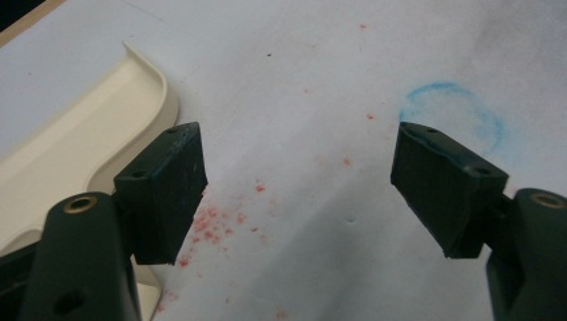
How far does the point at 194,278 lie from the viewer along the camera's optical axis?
13.4 cm

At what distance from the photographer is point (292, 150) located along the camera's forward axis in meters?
0.15

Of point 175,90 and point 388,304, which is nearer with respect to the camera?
point 388,304

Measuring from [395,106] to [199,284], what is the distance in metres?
0.13

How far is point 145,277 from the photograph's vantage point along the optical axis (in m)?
0.13

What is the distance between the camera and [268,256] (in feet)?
0.43

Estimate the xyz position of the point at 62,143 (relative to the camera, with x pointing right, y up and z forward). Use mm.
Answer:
(-155, 12, 201)

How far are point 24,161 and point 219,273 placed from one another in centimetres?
17.4

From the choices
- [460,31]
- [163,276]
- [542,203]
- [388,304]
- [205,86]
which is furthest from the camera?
[205,86]

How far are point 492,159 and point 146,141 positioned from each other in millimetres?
175

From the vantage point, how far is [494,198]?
7.3 cm

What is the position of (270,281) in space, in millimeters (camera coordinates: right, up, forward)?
(-6, -53, 126)

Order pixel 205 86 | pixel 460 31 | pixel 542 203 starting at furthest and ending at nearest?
pixel 205 86
pixel 460 31
pixel 542 203

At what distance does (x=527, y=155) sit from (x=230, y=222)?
0.14 metres

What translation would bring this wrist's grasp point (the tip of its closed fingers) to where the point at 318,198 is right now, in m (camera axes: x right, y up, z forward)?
(0.012, -0.023, 0.031)

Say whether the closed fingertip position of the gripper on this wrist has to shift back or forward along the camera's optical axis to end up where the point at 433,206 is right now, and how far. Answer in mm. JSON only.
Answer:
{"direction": "back", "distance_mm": 20}

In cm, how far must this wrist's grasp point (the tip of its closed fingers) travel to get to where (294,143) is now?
4.9

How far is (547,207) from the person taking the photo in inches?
2.71

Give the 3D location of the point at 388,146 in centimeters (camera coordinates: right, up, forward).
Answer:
(5.2, 0.7, 14.3)

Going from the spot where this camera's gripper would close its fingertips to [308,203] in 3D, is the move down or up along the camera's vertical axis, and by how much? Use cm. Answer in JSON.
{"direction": "down", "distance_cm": 2.5}

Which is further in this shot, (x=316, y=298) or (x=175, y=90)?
(x=175, y=90)

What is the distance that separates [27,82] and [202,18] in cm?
16.6

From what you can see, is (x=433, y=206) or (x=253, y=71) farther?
(x=253, y=71)

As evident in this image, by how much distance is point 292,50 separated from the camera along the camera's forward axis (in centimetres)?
19.2

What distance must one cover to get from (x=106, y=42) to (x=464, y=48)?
277 millimetres

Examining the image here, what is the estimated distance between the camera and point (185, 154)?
0.294 ft

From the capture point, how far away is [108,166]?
0.16 metres
